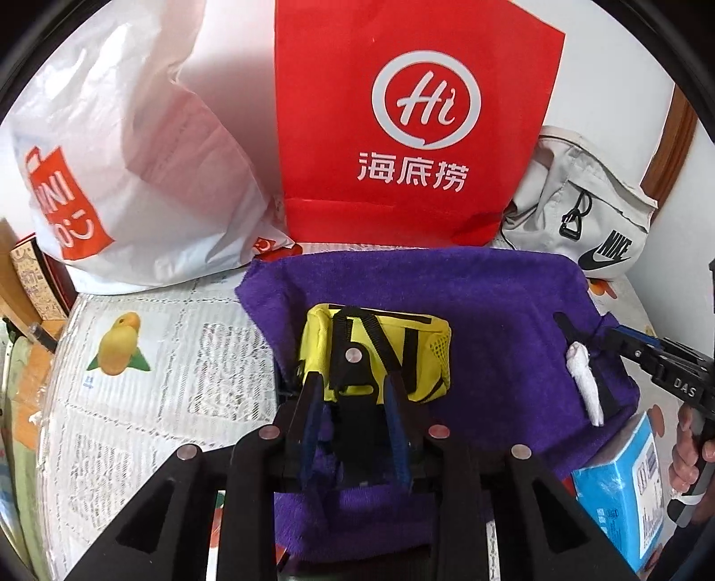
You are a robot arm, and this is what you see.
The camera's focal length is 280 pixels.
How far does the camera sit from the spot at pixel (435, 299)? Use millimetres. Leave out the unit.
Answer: 238
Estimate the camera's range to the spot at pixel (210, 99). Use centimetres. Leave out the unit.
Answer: 20.2
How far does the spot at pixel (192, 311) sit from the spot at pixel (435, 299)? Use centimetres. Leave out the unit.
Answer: 21.6
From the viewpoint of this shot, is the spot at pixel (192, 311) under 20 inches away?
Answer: Yes
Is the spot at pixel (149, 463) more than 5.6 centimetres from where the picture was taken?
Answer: Yes
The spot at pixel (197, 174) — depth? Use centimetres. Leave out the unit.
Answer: 15.4
